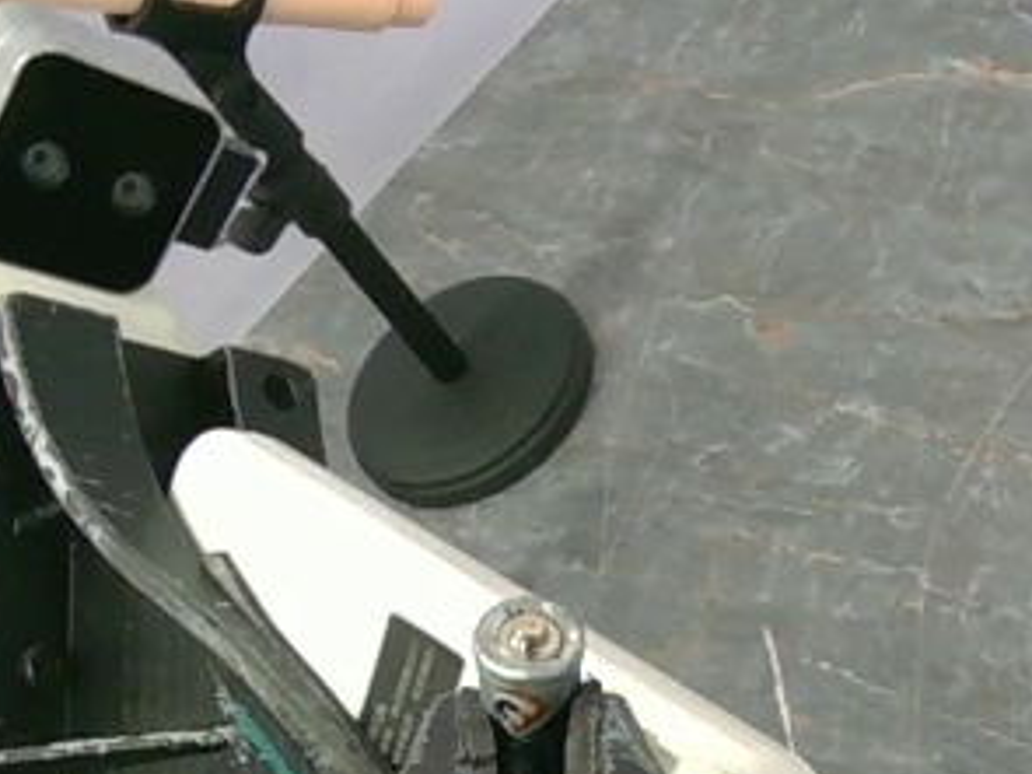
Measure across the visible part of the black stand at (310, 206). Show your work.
Physical size ≈ 23.0 cm
Edge pixels: (141, 9), (536, 468)
Size in the image = sqrt((536 - 141)^2 + (468 - 9)^2) = 606 px
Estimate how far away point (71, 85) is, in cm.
26.2
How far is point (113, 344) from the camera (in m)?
0.26
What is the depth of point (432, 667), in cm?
19.9
